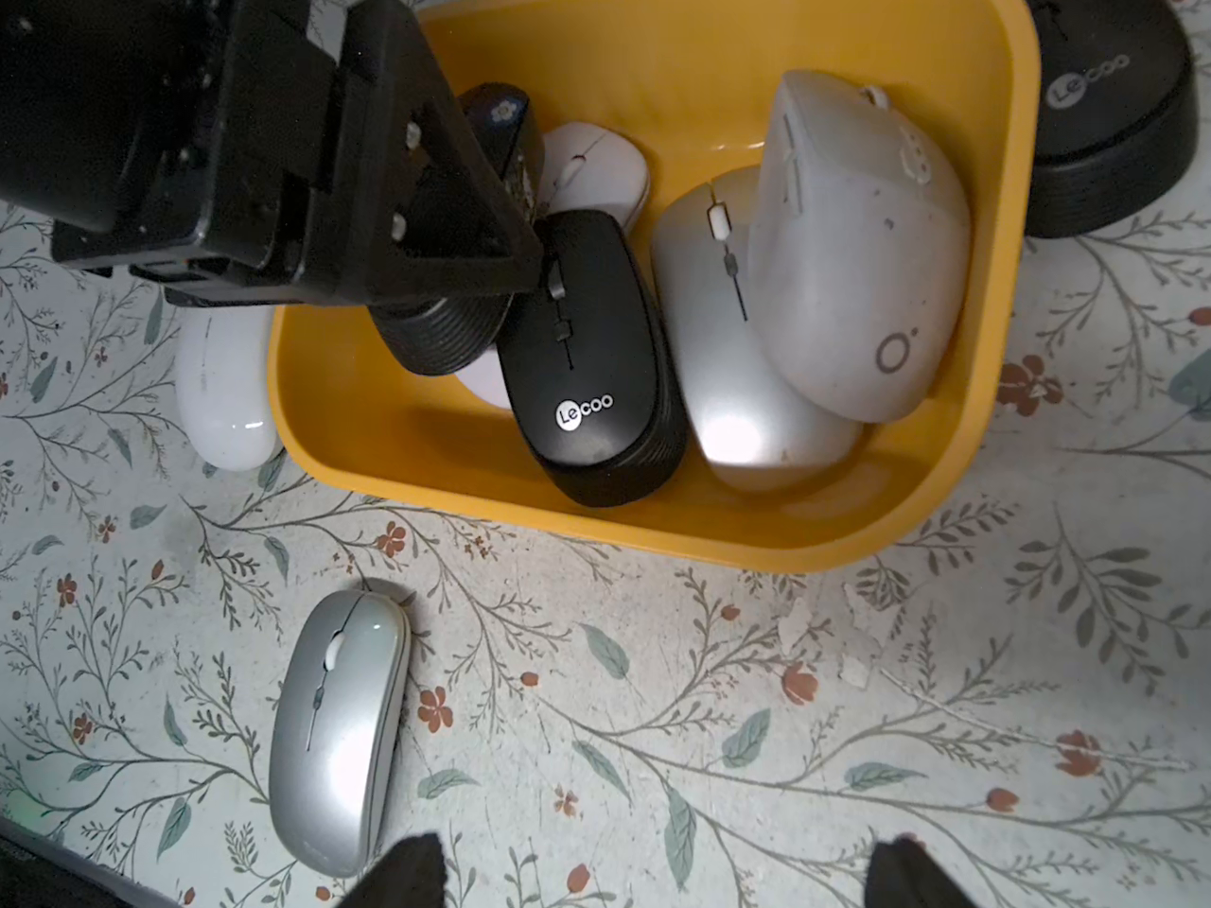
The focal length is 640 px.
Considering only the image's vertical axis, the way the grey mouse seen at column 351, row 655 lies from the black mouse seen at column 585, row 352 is down.
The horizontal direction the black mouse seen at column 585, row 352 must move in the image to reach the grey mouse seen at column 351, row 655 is left.
